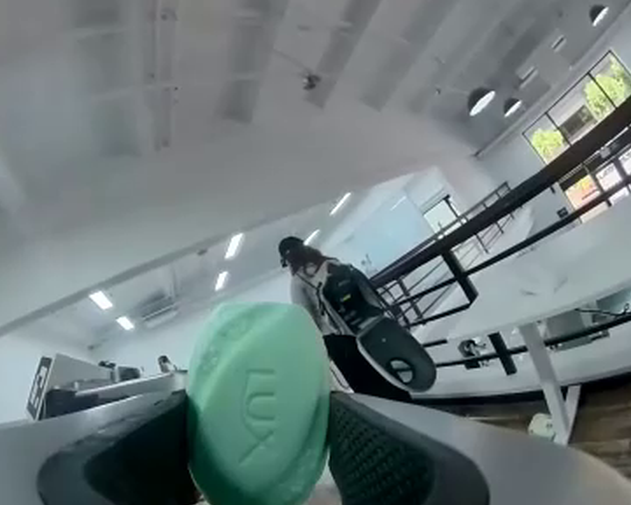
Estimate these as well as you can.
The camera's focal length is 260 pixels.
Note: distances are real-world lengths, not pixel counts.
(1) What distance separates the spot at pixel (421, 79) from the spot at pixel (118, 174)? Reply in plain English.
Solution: approx 5.82 m
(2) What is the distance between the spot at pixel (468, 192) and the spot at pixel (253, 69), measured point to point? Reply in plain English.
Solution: approx 5.85 m
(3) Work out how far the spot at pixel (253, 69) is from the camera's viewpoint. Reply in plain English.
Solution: Depth: 2.77 m.
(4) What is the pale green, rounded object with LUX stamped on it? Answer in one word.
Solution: Soap
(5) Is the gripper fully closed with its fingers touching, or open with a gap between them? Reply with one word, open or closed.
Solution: Open
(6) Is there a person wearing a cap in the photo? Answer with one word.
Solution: Yes
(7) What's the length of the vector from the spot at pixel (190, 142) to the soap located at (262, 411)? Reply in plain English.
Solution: Estimated: 3.47 m.
